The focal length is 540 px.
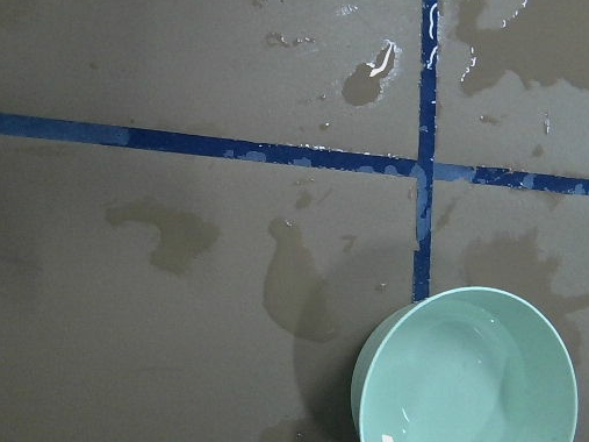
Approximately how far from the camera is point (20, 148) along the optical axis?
0.256m

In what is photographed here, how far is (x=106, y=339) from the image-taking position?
0.261 meters

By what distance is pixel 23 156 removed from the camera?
0.256 meters

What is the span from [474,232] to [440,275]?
0.108ft

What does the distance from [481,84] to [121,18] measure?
20.2 cm

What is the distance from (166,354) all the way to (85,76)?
0.140m

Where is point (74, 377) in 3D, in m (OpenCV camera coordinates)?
(-0.103, 0.074, 0.257)

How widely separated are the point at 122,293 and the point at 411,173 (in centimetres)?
16.6

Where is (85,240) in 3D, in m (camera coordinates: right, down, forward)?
(-0.099, 0.009, 0.261)

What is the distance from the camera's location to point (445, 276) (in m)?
0.305

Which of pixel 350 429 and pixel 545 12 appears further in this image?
pixel 545 12

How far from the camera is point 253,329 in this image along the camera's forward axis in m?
0.278

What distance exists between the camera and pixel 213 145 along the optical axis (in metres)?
0.278

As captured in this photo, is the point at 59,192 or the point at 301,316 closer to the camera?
the point at 59,192

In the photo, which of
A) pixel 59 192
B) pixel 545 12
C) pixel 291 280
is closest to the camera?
pixel 59 192

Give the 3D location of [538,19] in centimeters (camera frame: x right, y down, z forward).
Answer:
(15.0, -12.4, 32.9)

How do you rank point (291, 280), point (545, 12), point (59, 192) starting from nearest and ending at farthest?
1. point (59, 192)
2. point (291, 280)
3. point (545, 12)

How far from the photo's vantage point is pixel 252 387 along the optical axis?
27.6 centimetres

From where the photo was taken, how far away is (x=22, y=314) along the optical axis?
0.831ft

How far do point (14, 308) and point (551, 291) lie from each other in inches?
11.49

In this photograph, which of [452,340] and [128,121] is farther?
[452,340]

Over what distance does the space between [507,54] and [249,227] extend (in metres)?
0.188

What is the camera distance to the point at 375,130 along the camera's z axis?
0.983 ft
